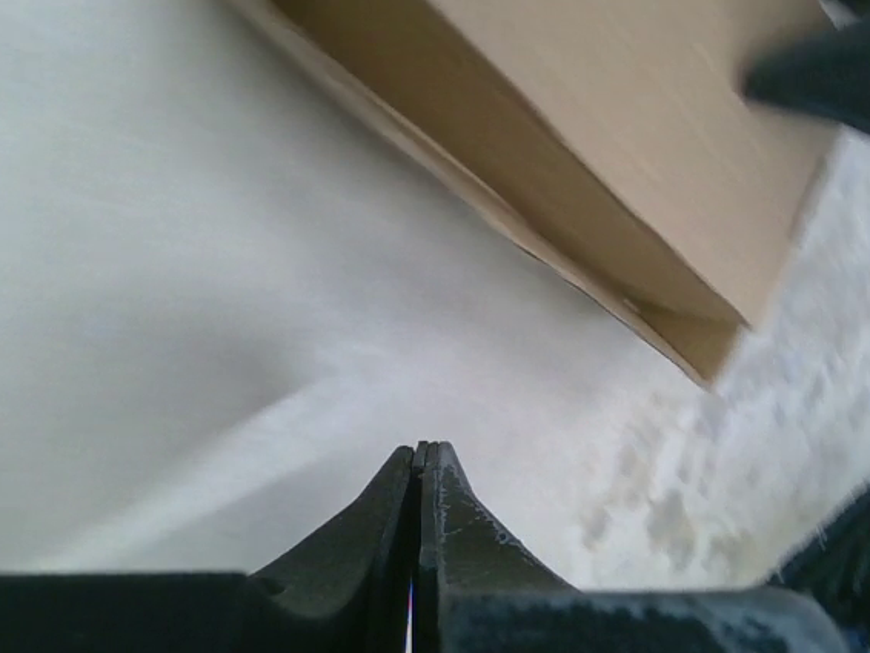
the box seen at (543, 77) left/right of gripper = right
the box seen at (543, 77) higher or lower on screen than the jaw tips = higher
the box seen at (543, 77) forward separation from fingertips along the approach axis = 5 cm
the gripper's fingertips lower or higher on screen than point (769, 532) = higher
